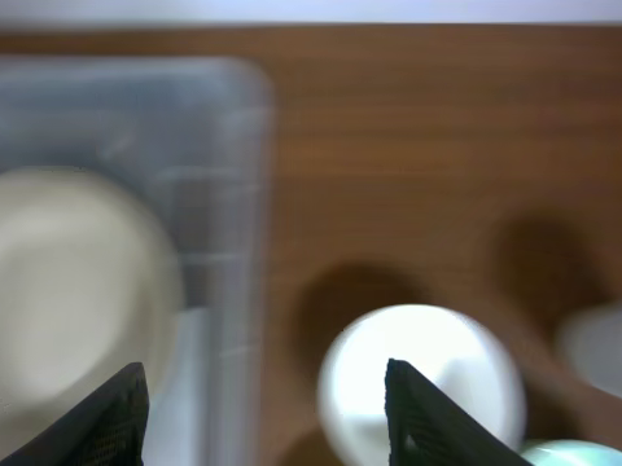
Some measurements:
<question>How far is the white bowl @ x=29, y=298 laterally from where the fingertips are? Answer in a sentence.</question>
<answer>Measured sideways from the fingers, the position of the white bowl @ x=29, y=298 is 6.8 in to the left.</answer>
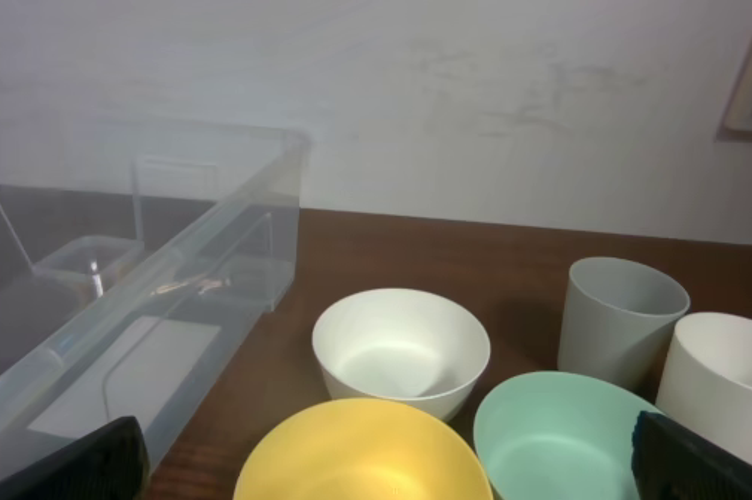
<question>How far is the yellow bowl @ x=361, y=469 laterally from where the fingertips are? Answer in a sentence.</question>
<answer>Measured sideways from the fingers, the position of the yellow bowl @ x=361, y=469 is 0.4 in to the left.</answer>
